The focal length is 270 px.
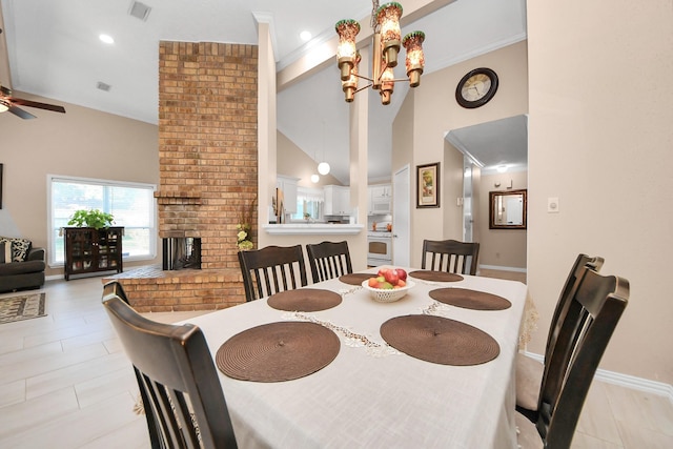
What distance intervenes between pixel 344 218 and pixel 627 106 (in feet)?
19.7

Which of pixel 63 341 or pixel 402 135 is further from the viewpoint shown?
pixel 402 135

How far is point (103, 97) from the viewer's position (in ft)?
15.0

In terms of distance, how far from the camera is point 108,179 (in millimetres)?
5102

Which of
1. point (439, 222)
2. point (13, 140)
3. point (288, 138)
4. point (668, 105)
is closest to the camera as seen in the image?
point (668, 105)

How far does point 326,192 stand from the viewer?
7.15m

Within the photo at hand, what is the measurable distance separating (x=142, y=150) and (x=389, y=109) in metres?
4.98

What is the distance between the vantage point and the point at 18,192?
4281mm

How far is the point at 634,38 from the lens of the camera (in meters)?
1.64

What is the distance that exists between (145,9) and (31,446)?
11.9 feet

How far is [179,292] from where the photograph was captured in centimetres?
299

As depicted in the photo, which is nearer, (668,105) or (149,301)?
(668,105)

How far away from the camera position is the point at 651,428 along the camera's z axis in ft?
4.40

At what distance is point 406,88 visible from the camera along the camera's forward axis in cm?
404

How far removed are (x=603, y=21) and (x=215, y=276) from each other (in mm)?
3852

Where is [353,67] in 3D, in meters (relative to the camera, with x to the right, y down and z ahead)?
(0.10, -0.94, 1.61)

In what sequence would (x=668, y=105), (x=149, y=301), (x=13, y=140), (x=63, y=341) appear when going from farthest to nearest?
(x=13, y=140), (x=149, y=301), (x=63, y=341), (x=668, y=105)

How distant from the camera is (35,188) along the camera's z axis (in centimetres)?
441

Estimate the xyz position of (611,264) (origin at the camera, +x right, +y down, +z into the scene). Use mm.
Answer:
(1777, 258, 1728)

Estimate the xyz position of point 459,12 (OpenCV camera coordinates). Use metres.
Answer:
(1.27, -2.21, 2.78)

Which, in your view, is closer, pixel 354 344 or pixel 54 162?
pixel 354 344

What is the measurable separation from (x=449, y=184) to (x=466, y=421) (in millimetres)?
3634

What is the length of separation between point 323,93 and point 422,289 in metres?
4.16
